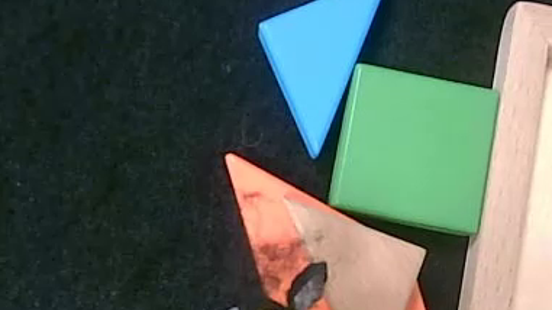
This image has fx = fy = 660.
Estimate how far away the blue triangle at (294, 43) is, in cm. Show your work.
Real size ≈ 2.4 cm
Edge pixels: (258, 29), (354, 66)
Size in the image = √((354 - 258)² + (66 - 29)²) = 103 px
Depth = focal length × real size / size in the image = 660 × 2.4 / 103 = 15.4 cm
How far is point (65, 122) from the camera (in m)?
0.16
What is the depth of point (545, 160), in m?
0.16
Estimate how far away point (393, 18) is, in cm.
16.2
